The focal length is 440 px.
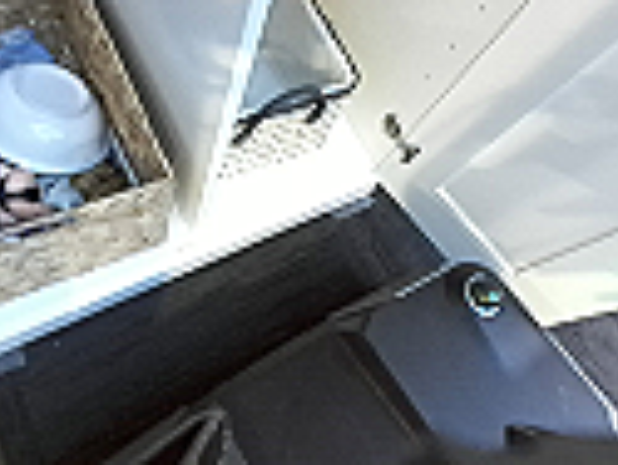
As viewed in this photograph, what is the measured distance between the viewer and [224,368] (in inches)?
28.89

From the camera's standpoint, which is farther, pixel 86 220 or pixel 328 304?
pixel 328 304

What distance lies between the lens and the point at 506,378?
1.876ft

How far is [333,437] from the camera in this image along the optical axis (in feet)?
1.68

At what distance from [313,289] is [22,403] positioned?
0.51 meters

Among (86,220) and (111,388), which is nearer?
(86,220)

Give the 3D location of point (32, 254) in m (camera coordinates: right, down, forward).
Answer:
(-0.320, 0.026, 0.492)

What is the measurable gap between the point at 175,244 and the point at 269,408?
0.32 metres

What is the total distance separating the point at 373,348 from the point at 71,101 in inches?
20.72

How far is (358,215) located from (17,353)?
66.1 centimetres

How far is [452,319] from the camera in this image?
0.59 meters

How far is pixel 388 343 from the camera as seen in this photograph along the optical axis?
55.4cm

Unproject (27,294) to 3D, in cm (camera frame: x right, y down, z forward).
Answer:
(-39.2, 8.6, 59.0)

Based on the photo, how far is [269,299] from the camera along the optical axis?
31.81 inches

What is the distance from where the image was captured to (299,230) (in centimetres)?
88.3

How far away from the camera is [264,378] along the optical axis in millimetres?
535

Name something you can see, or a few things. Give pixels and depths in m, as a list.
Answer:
- white bowl [32, 116]: 0.574 m
- wicker basket [32, 249]: 0.482 m
